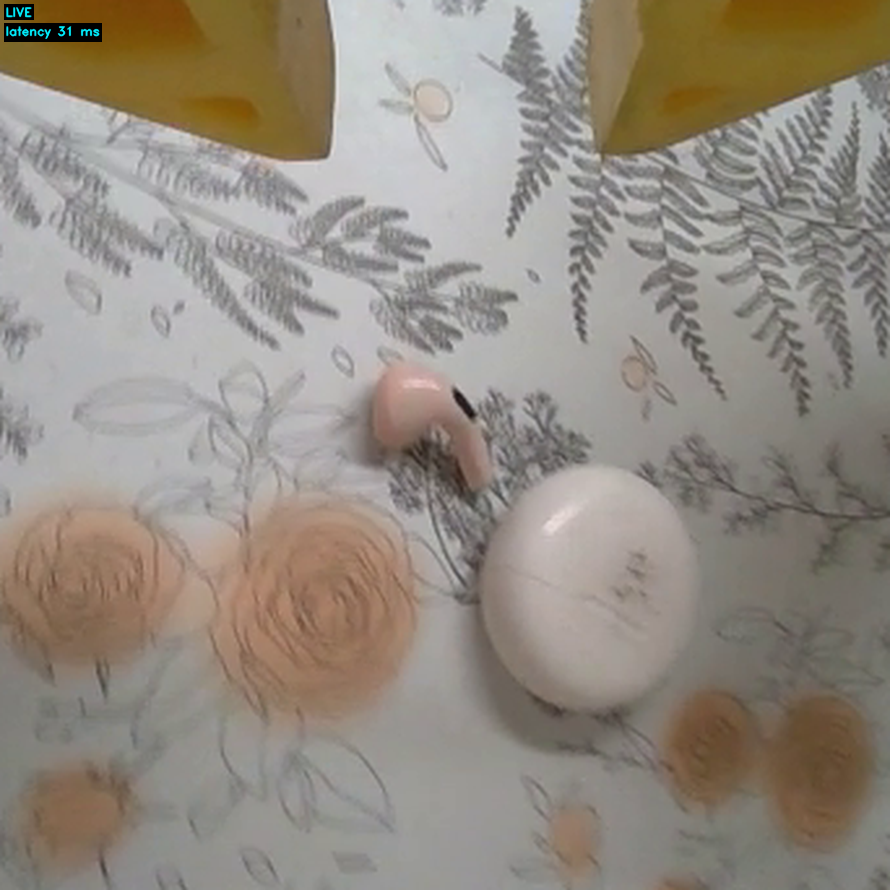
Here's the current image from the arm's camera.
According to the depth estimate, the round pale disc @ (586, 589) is 19.7 cm from the camera.
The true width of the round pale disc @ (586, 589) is 4.7 cm.
